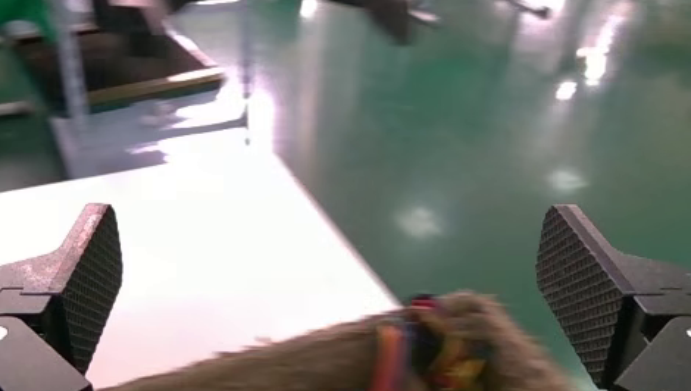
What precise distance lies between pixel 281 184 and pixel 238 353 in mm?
662

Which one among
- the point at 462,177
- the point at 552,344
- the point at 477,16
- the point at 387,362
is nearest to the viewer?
the point at 387,362

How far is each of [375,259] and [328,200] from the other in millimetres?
331

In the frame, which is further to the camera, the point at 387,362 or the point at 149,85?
the point at 149,85

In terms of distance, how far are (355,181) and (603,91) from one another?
4.461 feet

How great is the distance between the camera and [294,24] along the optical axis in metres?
3.541

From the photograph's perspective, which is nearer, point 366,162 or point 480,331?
point 480,331

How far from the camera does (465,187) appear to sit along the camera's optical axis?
2287 millimetres

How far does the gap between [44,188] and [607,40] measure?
3174mm

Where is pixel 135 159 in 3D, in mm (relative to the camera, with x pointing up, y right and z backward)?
(102, -594, -1767)

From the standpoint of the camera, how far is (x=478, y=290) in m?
1.853

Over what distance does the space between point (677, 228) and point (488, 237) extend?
2.013 ft

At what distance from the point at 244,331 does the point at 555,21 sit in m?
3.361

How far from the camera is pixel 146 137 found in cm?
181.5

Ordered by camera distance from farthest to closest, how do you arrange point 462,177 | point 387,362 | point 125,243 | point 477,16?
point 477,16, point 462,177, point 125,243, point 387,362

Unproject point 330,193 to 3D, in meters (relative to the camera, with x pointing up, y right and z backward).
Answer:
(0.008, -0.058, -2.217)

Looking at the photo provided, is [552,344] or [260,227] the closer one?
[260,227]

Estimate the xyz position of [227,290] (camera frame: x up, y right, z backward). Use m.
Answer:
(-0.128, -0.161, -0.859)

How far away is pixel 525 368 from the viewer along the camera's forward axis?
0.443 m

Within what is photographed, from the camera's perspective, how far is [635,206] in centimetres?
223.4

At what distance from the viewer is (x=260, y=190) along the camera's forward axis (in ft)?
3.471

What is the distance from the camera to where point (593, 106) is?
283.8cm

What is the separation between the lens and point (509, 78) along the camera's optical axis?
9.963 feet
